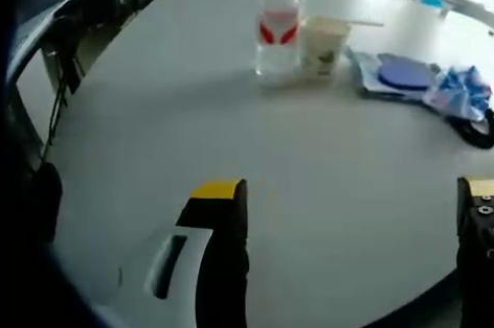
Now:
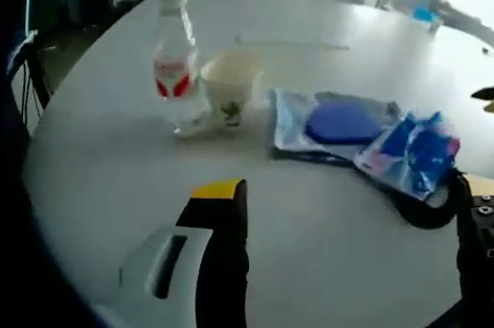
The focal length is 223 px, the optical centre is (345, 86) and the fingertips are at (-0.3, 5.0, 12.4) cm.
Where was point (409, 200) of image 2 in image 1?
[467, 127]
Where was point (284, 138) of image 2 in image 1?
[368, 82]
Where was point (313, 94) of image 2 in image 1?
[376, 54]
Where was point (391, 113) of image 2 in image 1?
[434, 70]
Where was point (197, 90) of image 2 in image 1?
[296, 41]
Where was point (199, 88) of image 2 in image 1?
[298, 39]
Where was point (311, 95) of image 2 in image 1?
[375, 55]
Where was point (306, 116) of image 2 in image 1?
[375, 70]
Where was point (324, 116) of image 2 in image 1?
[391, 69]
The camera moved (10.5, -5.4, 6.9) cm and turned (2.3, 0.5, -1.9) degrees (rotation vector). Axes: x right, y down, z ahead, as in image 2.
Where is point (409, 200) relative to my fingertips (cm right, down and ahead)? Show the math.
In image 1: (467, 127)
Lens distortion: too large to triangulate
Depth ≈ 23.1 cm
Right of the camera ≈ 7.5 cm
Down from the camera ≈ 13.5 cm
Offset = (right, down, depth) − fingertips = (7.5, 13.5, 23.1) − (-0.3, 5.0, 12.4) = (7.8, 8.5, 10.7) cm
Between the fingers? no
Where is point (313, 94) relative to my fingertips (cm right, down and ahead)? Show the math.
In image 1: (376, 54)
Lens distortion: small
Corrected for the turn = (376, 54) rotated by (-2.3, -0.5, 1.9) degrees = (375, 64)
Disparity in x = 375 − 313 = 62 px
Pixels from centre = 375 − 345 = 30 px
Depth = (focal length × move right − pixels from centre × move ahead) ÷ disparity = (223 × 10.5 − 30 × 6.9) ÷ 62 = (2341.5 − 207) ÷ 62 = 2134.5 ÷ 62 = 34.4 cm
Right of the camera = (x − centre x) × depth ÷ focal length = (313 − 345) × 34.4 ÷ 223 = -4.9 cm
Down from the camera = (y − centre y) × depth ÷ focal length = (94 − 86) × 34.4 ÷ 223 = 1.2 cm
Offset = (right, down, depth) − fingertips = (-4.9, 1.2, 34.4) − (-0.3, 5.0, 12.4) = (-4.6, -3.8, 22.0) cm
Between the fingers? no
